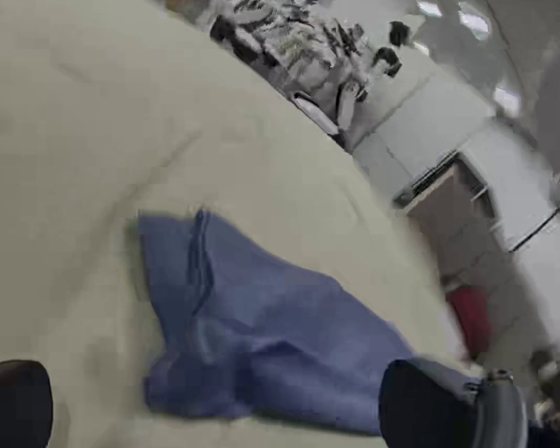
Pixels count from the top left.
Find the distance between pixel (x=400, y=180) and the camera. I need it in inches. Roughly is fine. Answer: ~120 in
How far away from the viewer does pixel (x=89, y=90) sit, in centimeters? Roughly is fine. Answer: ~22 cm
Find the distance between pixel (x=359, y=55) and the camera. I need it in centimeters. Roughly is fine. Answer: ~224 cm
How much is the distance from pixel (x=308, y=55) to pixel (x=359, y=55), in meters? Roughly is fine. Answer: ~1.72 m
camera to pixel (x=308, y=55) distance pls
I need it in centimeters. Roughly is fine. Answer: ~369 cm
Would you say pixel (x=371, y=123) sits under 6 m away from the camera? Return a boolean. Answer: true
